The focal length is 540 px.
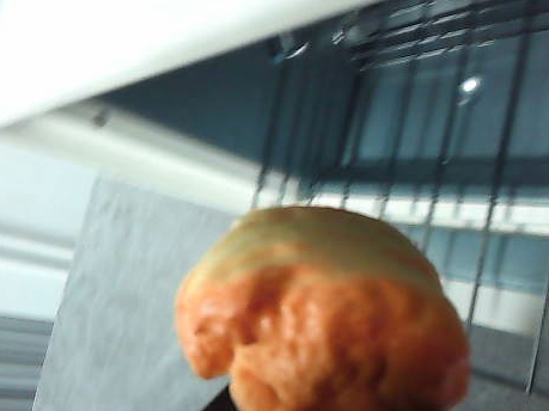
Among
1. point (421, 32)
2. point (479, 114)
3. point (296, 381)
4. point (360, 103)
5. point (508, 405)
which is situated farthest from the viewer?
point (360, 103)

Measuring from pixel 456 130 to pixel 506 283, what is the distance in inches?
3.11

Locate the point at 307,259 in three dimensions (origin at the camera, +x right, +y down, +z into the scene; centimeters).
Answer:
(0.5, 0.8, 8.1)

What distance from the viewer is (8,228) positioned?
1.249 m

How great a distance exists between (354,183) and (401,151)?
0.030 metres

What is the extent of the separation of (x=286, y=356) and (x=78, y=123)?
0.622ft

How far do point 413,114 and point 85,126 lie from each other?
0.531ft

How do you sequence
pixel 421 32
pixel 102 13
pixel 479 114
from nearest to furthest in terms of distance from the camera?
pixel 102 13 < pixel 479 114 < pixel 421 32

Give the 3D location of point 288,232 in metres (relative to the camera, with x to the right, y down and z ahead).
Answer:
(0.002, 0.004, 0.089)

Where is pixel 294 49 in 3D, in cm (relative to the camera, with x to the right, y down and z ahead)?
(1.1, -7.9, 27.7)

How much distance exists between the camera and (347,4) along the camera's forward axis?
3.56 inches

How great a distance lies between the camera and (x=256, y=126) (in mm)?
275

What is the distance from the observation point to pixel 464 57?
0.272 metres

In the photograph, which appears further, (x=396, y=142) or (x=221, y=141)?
(x=396, y=142)

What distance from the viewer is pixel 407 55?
0.970ft

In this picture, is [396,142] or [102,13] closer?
[102,13]

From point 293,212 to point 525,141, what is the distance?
17.8 cm

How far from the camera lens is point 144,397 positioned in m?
0.475

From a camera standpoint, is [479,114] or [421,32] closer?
[479,114]

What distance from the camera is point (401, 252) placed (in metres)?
0.091

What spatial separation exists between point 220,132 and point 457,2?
132 mm

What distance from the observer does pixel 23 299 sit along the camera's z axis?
4.261 ft

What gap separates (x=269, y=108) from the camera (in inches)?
10.87
